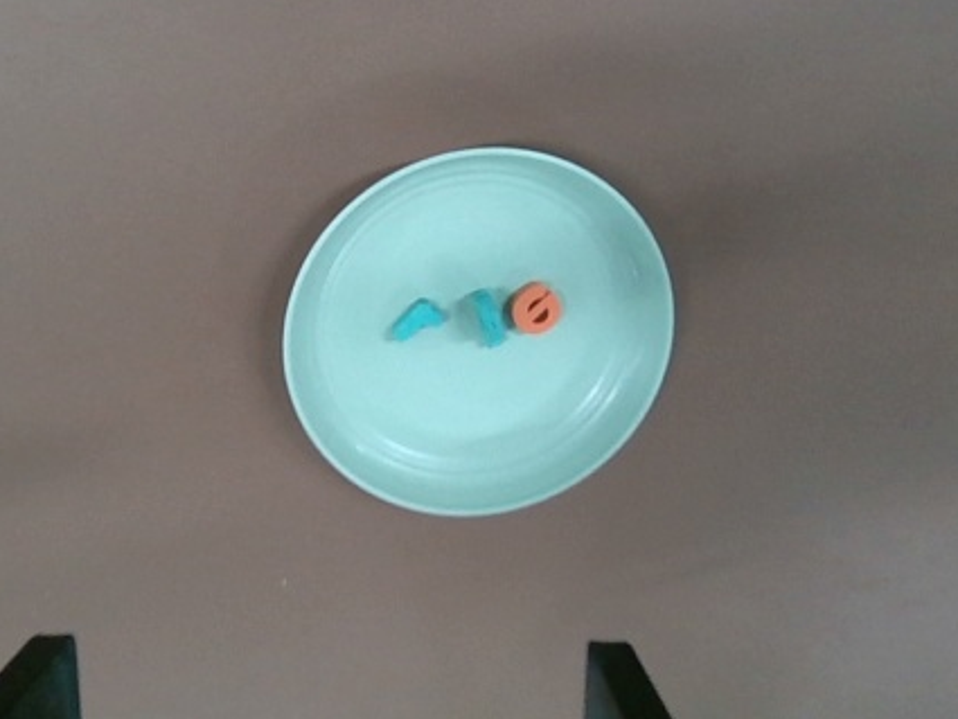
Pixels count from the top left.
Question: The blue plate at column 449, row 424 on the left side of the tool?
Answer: No.

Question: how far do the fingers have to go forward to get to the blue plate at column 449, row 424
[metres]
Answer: 0.312 metres.

